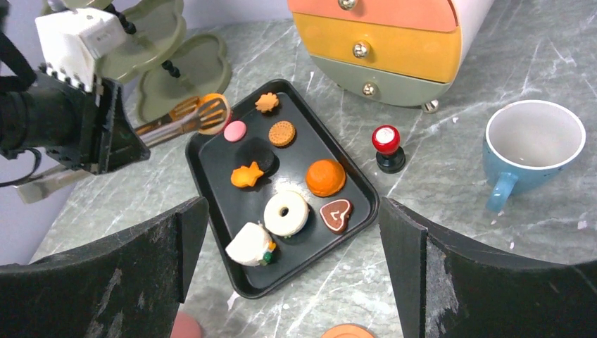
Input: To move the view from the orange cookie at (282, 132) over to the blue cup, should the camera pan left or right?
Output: right
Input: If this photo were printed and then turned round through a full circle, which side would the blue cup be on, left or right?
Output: right
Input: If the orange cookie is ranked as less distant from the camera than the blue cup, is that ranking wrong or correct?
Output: wrong
